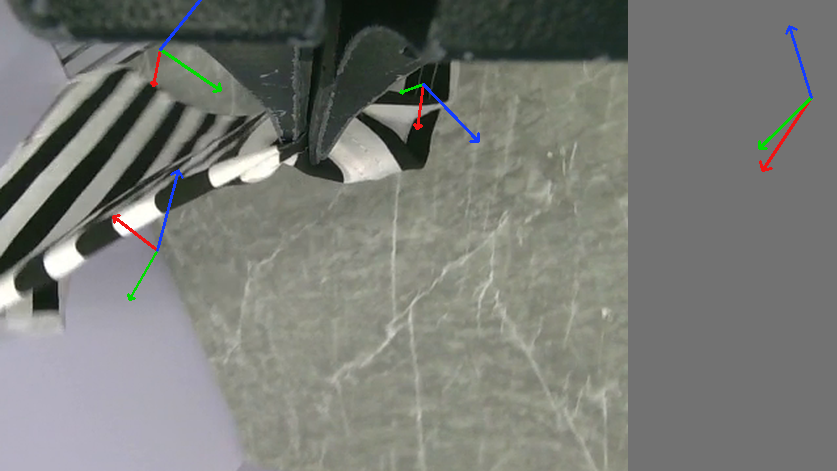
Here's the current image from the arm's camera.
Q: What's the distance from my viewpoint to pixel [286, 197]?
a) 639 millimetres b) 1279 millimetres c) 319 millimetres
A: a
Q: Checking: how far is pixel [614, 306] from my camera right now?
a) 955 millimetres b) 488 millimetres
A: b
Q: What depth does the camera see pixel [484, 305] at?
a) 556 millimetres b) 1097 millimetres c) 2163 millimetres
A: a
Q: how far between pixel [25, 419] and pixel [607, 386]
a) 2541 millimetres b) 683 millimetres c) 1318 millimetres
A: b
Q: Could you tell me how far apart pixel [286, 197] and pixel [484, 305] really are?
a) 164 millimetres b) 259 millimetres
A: b
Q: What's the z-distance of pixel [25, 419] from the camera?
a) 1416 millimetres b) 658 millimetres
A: b
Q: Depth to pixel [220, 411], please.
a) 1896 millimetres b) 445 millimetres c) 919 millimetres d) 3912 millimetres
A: c
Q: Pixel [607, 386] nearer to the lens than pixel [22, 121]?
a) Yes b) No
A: a
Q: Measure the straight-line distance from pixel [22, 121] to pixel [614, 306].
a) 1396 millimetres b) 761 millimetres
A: b
